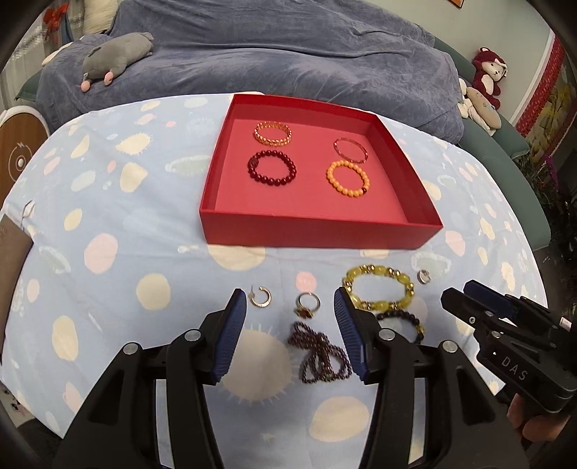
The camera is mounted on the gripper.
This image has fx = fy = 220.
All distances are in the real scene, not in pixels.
### What's the spatial distance between the point at (460, 214) and the point at (176, 343)?
16.7 inches.

### How far into the scene is the point at (246, 332), counting from the camera?
6.4 inches.

### Which has the lower depth value, the point at (222, 109) or the point at (378, 239)?
The point at (378, 239).

### What is the direct line distance between the point at (378, 239) and the point at (246, 332)?
5.9 inches.

### Pick the nearer of the point at (460, 214) and the point at (176, 343).
The point at (176, 343).

